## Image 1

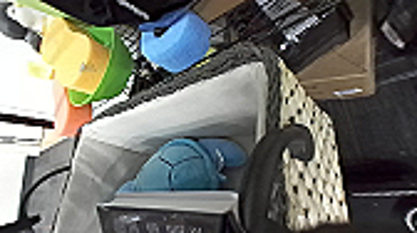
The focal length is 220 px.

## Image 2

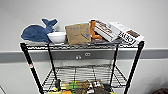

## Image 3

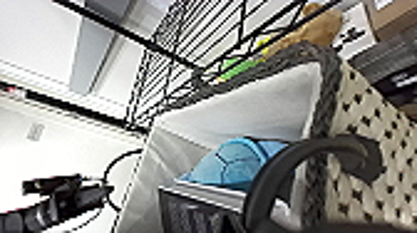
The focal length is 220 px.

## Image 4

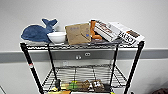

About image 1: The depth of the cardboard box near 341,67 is 43.2 cm.
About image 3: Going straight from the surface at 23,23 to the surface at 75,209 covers 92.5 cm.
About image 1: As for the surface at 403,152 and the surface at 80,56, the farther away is the surface at 403,152.
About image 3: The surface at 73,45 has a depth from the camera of 100.9 cm.
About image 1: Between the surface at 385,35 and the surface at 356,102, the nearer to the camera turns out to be the surface at 385,35.
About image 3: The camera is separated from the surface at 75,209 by 42.8 cm.
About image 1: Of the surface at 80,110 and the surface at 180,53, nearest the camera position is the surface at 180,53.
